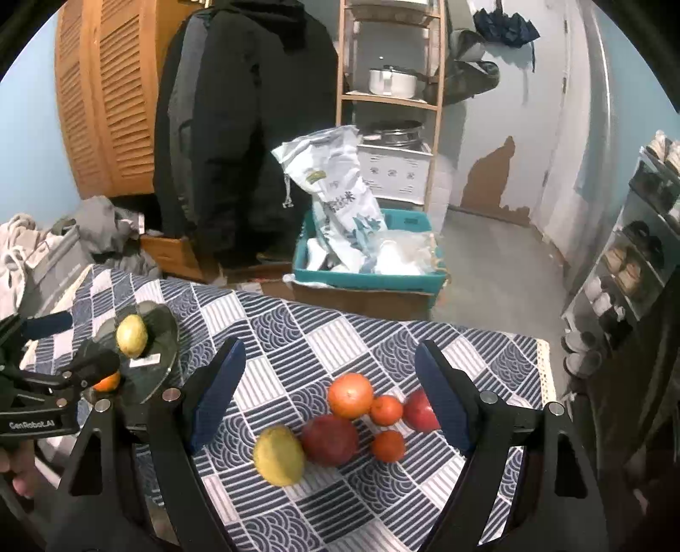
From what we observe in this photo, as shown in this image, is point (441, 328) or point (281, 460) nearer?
point (281, 460)

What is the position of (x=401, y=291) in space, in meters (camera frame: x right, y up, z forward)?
(0.165, -0.037, 0.577)

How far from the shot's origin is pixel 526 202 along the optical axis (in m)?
1.352

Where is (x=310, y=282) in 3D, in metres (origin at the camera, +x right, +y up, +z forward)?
(-0.041, -0.017, 0.583)

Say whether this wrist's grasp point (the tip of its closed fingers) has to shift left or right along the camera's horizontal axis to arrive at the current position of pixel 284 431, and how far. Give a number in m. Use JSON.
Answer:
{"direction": "left", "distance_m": 0.054}

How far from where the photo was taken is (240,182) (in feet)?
2.020

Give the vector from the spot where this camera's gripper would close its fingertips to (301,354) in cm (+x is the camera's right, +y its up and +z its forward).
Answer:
(-4.4, -9.0, 27.1)

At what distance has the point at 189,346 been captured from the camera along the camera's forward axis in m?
0.394

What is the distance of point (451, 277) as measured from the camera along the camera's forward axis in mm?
1087

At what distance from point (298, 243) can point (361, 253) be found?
0.497ft

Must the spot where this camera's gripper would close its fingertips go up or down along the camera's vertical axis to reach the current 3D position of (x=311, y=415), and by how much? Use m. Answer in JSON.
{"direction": "down", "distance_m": 0.162}

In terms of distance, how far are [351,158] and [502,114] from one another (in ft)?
3.980

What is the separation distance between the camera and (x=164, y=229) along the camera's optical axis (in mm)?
709

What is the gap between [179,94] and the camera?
1.508ft

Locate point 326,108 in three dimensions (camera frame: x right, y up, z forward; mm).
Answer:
(-6, 471, 638)

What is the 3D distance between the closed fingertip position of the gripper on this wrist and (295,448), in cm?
20.5

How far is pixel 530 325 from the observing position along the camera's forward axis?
853mm

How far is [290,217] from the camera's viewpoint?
68.7 centimetres

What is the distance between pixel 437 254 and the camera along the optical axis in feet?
1.742

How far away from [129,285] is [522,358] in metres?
0.831

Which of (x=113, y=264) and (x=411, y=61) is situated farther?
(x=113, y=264)

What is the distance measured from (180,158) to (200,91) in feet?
0.611

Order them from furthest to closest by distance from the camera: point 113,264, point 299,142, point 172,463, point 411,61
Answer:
point 113,264 > point 411,61 > point 299,142 > point 172,463

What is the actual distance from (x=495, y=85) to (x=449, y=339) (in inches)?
28.08

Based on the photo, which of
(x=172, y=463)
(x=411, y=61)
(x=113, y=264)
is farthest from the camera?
(x=113, y=264)

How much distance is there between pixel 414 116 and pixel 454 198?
2.774ft

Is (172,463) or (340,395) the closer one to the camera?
(172,463)
